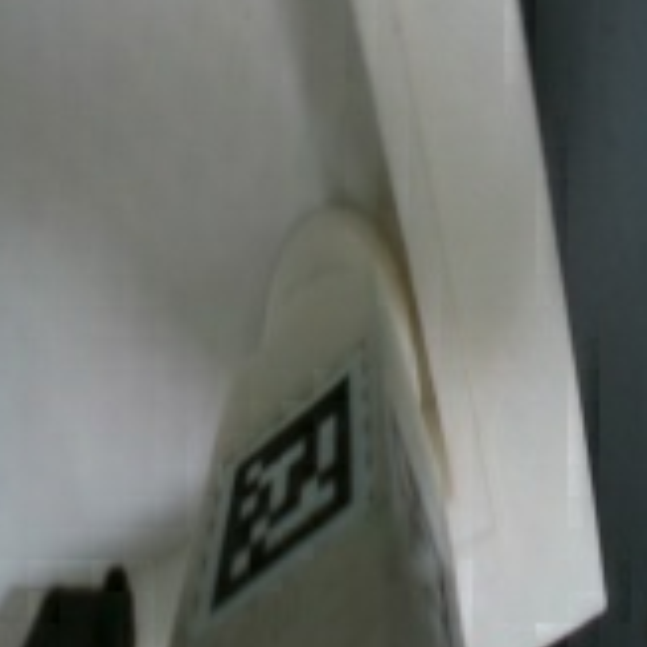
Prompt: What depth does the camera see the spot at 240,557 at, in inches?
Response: 3.2 in

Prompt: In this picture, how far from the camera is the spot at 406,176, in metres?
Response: 0.114 m

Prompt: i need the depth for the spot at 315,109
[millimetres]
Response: 140 mm

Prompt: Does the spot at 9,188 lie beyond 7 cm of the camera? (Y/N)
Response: Y

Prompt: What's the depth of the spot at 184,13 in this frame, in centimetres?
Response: 13.6 cm

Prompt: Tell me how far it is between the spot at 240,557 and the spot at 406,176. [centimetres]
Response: 5.3 cm

